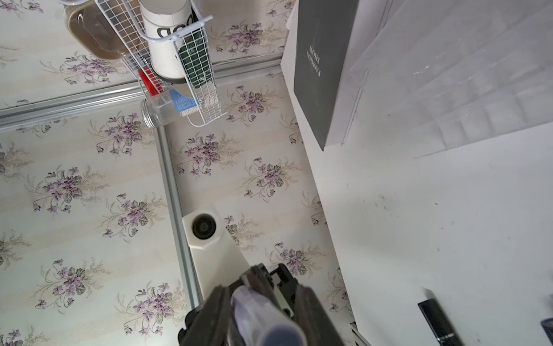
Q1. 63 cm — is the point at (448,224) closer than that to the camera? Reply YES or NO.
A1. YES.

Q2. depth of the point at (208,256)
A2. Roughly 22.3 cm.

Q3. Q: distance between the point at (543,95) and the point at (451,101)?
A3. Roughly 6.6 cm.

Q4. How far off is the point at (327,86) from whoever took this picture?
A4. Roughly 37.9 cm.

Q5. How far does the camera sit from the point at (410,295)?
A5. Roughly 38.6 cm.

